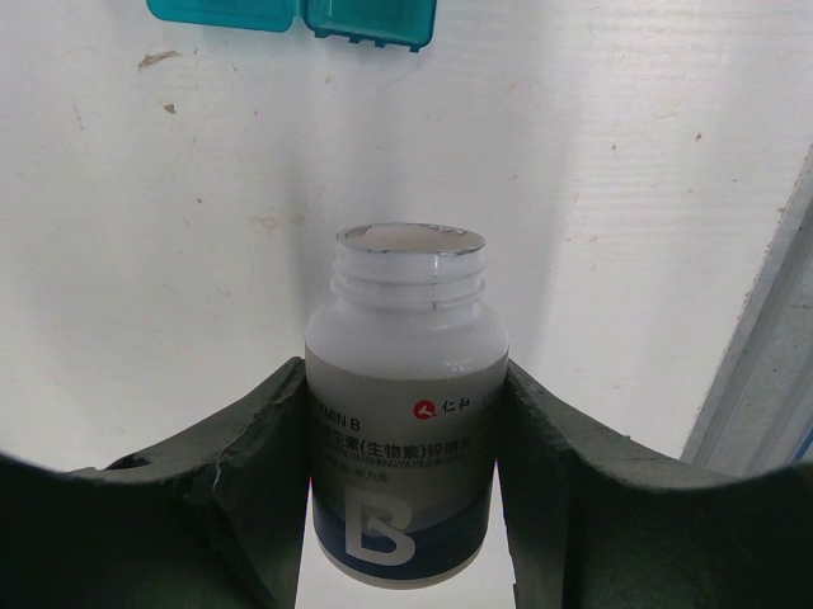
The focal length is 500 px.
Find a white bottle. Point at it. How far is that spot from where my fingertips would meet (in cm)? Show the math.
Where the fingertips would meet: pixel (407, 369), depth: about 14.9 cm
White bottle: pixel (407, 344), depth: about 10.4 cm
Forward = object depth - fingertip depth = 10.4 - 14.9 = -4.5 cm
Right of the fingertips: about 0.0 cm
Down from the fingertips: about -1.1 cm
Straight-line distance = sqrt(forward^2 + right^2 + down^2) = sqrt((-4.5)^2 + 0.0^2 + (-1.1)^2) = 4.6 cm
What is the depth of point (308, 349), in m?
0.116
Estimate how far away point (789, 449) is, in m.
0.256
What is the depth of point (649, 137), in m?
0.176
